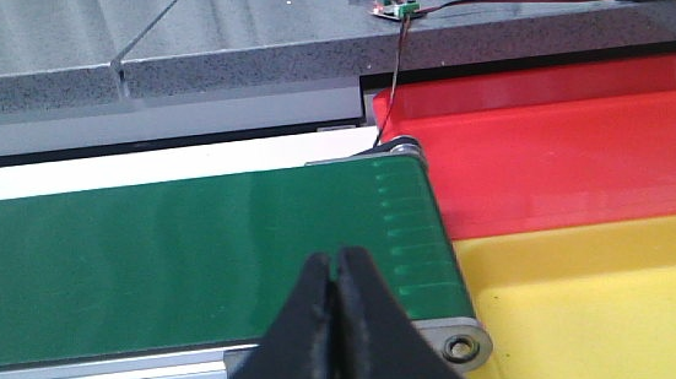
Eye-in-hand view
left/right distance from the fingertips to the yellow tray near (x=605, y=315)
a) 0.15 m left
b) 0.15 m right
b)

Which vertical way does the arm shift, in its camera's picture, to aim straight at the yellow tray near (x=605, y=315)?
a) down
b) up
a)

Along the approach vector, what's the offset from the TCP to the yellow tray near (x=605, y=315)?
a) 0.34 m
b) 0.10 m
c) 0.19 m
c)

